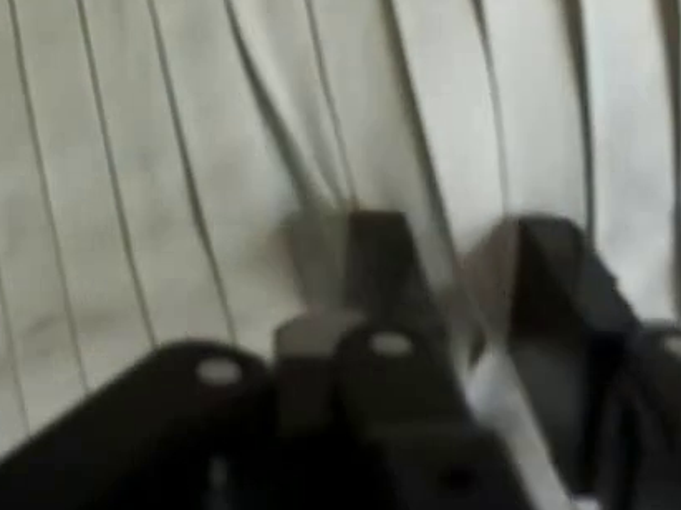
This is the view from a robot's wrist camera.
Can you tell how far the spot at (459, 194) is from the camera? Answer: Around 18.5 cm.
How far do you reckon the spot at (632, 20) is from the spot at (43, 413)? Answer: Around 11.5 cm.
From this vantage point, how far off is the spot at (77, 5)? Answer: Around 20.7 cm.
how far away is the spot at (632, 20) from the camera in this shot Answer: Around 18.2 cm.
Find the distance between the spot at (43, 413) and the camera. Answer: Around 20.6 cm.
